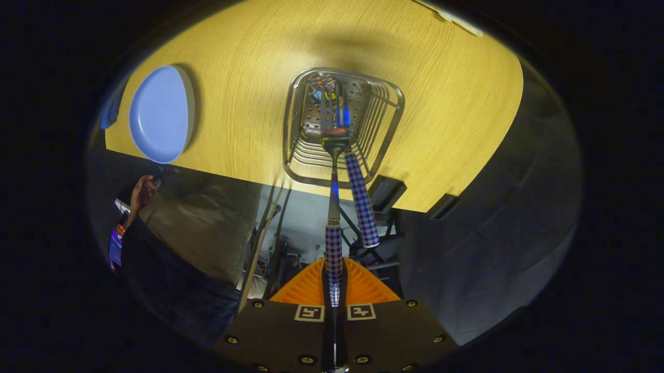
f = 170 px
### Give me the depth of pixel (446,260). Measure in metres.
0.456 metres.

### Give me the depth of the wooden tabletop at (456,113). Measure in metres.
0.179 metres.

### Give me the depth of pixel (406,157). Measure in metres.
0.251 metres.

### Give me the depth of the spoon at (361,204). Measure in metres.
0.141 metres.

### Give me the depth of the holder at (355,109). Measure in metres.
0.187 metres.

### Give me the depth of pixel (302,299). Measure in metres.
0.077 metres.

